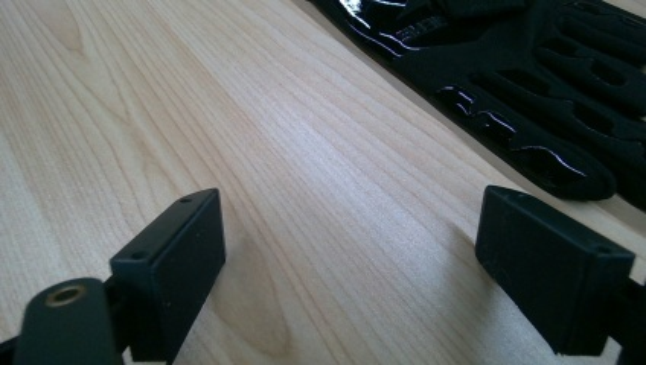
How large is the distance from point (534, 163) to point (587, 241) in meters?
0.059

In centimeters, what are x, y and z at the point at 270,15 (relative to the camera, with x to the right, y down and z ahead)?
(-2.5, -8.0, 15.9)

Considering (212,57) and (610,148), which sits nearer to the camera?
(610,148)

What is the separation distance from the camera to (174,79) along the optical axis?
13.9 centimetres

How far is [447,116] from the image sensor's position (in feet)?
0.423

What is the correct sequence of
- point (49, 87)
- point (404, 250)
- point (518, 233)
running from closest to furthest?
point (518, 233) → point (404, 250) → point (49, 87)

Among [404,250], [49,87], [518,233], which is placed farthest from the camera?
[49,87]

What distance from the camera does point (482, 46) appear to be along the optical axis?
13.1cm

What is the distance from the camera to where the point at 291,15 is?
159 mm

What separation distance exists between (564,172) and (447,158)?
0.120 feet

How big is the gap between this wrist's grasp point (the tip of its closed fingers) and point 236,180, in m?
0.040

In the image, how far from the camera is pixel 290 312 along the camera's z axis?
9.5cm

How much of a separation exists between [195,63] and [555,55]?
0.474ft

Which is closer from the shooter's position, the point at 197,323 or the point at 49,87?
the point at 197,323

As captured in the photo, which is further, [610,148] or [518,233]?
[610,148]

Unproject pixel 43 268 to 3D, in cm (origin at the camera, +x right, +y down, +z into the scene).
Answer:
(-8.6, 2.7, 10.1)

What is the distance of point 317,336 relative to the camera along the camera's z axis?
9.2 cm

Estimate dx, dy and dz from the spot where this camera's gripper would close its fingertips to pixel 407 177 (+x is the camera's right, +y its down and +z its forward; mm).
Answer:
(21, -8, 5)

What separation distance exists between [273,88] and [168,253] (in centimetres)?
9.3

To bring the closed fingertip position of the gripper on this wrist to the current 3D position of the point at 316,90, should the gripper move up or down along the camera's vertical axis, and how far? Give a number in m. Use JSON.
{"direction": "up", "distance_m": 0.044}

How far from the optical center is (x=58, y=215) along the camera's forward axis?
0.109 meters

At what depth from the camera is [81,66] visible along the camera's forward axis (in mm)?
143

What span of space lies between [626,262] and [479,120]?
0.073 metres

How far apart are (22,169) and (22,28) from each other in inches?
3.30

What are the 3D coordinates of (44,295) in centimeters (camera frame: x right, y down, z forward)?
(-4.3, 1.8, 5.1)

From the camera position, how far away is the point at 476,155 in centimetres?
12.1

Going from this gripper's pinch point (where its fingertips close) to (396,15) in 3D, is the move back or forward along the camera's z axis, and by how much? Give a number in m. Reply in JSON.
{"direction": "forward", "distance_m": 0.028}
